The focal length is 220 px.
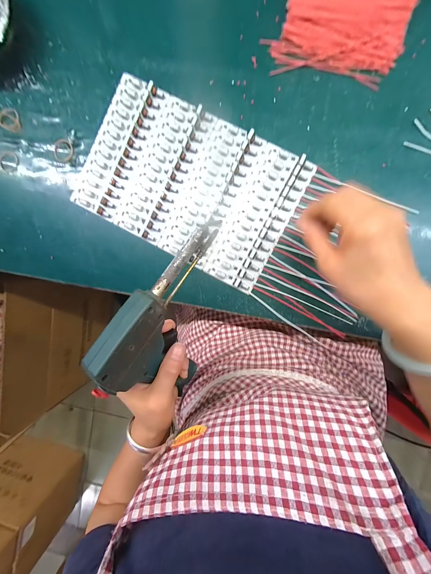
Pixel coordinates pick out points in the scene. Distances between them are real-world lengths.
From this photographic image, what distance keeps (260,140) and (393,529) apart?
38.7 cm

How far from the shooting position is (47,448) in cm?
110.1

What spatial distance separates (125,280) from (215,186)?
0.189 m

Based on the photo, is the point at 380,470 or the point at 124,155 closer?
the point at 380,470

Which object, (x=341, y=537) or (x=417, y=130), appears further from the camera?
(x=417, y=130)

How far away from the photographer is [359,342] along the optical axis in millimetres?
349

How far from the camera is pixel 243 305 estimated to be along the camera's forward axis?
315 millimetres

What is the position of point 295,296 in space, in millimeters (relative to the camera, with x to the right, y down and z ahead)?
(112, 13, 307)

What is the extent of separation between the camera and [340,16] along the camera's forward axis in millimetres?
273

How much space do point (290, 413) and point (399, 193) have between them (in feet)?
1.007

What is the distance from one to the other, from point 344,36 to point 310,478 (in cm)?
48.4

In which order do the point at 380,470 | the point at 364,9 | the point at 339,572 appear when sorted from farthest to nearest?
the point at 364,9 > the point at 380,470 > the point at 339,572

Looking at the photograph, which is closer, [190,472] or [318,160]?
[190,472]

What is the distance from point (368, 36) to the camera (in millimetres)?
273

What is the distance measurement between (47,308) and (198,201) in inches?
26.04

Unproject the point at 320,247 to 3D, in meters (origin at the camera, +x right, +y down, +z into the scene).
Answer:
(0.101, -0.038, 0.212)

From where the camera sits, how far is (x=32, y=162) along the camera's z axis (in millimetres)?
328

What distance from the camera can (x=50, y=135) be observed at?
32.5cm

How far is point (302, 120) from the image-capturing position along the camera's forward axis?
29.2 centimetres

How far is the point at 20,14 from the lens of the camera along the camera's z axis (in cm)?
31.7

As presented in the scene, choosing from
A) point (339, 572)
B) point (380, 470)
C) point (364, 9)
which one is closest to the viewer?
point (339, 572)

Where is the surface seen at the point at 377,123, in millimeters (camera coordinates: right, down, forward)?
(210, -213, 285)

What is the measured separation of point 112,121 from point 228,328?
36.7 centimetres
